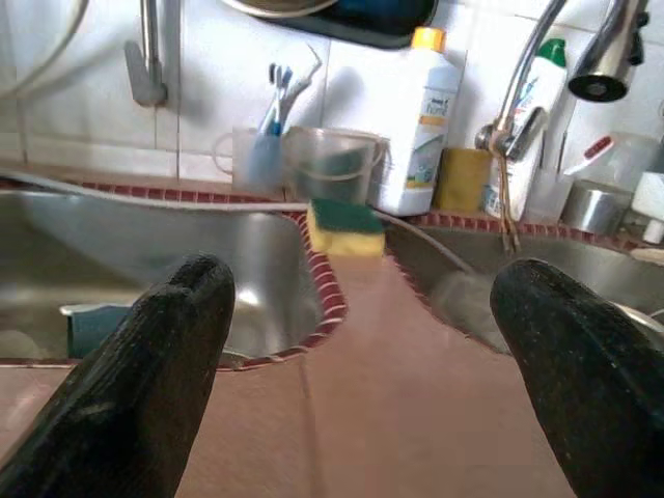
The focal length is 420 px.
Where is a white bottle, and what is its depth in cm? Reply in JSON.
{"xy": [399, 187], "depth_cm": 52.3}
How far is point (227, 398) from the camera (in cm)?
19.6
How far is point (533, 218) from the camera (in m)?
0.615
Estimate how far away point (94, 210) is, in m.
0.484
